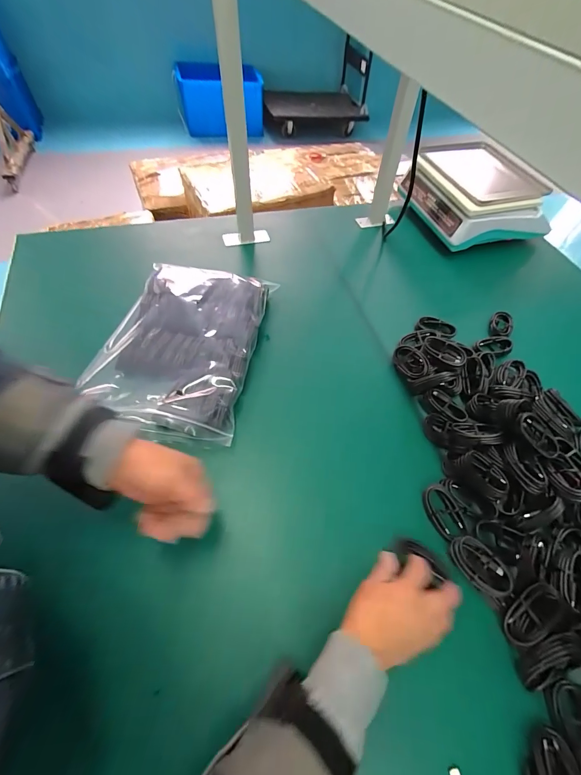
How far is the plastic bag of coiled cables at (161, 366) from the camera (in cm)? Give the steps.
Edge pixels: (194, 267), (152, 439)
Actual size: about 28.4 cm
Apparent size = sqrt((194 - 152)^2 + (439 - 267)^2) = 177 px
Focal length: about 330 px
Depth = focal length * actual size / apparent size = 330 * 28.4 / 177 = 52.9 cm
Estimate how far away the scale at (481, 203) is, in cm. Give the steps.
Edge pixels: (412, 190), (553, 190)
Actual size: about 35.9 cm
Apparent size = 553 - 412 = 141 px
Depth = focal length * actual size / apparent size = 330 * 35.9 / 141 = 84.0 cm
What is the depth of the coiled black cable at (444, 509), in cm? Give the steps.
Edge pixels: (429, 485), (464, 535)
Actual size: about 8.0 cm
Apparent size = sqrt((464 - 429)^2 + (535 - 485)^2) = 61 px
Depth = focal length * actual size / apparent size = 330 * 8.0 / 61 = 43.3 cm
